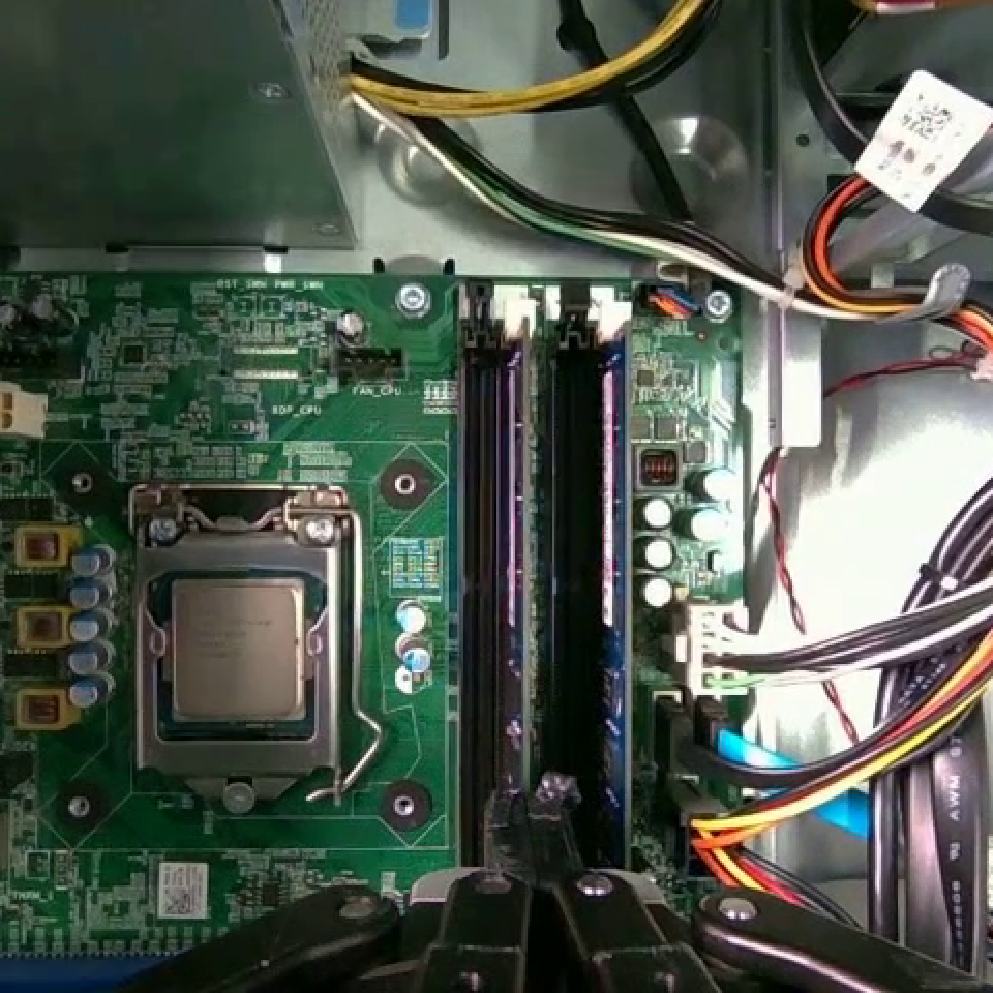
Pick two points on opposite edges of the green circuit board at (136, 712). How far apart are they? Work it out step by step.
Real size ≈ 15.8 cm
Opposite edges: (136, 276), (136, 950)
Size in the image = 950 - 276 = 674 px
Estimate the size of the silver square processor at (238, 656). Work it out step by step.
Real size ≈ 3.2 cm
Opposite edges: (238, 580), (238, 720)
Size in the image = 720 - 580 = 140 px
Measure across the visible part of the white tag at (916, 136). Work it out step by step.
Real size ≈ 1.3 cm
Opposite edges: (886, 117), (959, 164)
Size in the image = √((959 - 886)² + (164 - 117)²) = 87 px
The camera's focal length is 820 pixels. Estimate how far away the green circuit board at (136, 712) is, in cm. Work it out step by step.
Depth = focal length × real size / size in the image = 820 × 15.8 / 674 = 19.2 cm
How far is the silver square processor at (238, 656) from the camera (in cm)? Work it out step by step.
Depth = focal length × real size / size in the image = 820 × 3.2 / 140 = 18.7 cm
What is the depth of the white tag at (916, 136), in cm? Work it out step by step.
Depth = focal length × real size / size in the image = 820 × 1.3 / 87 = 12.3 cm
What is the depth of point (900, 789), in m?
0.151
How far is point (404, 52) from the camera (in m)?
0.206
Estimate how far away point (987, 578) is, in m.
0.147
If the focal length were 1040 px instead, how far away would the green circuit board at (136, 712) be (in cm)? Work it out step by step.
Depth = focal length × real size / size in the image = 1040 × 15.8 / 674 = 24.4 cm
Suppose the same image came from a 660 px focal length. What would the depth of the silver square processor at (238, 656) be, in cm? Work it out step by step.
Depth = focal length × real size / size in the image = 660 × 3.2 / 140 = 15.1 cm
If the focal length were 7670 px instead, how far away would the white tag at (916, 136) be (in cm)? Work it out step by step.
Depth = focal length × real size / size in the image = 7670 × 1.3 / 87 = 114.6 cm
